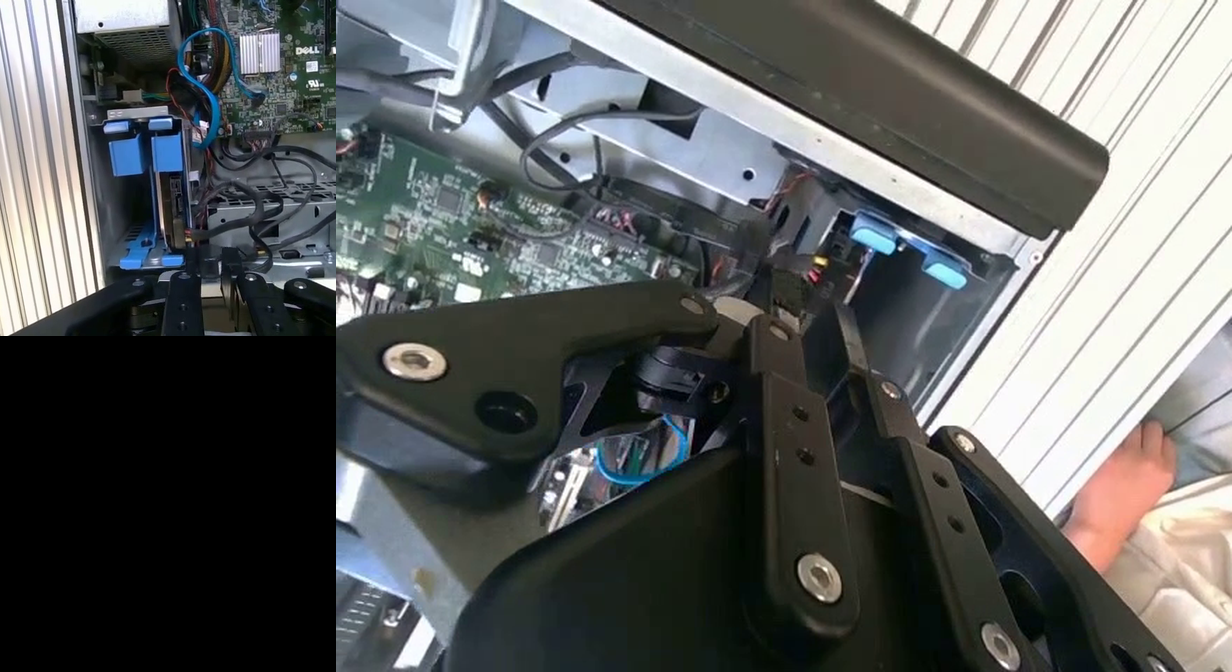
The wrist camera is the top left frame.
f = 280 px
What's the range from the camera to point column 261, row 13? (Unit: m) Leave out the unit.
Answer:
0.305
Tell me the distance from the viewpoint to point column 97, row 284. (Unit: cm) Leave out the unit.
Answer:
21.6
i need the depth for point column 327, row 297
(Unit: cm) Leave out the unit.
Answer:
9.1
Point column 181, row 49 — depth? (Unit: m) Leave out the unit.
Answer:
0.235
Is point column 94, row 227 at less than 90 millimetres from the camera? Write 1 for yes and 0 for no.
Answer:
0
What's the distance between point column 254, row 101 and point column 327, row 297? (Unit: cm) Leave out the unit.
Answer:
26.1
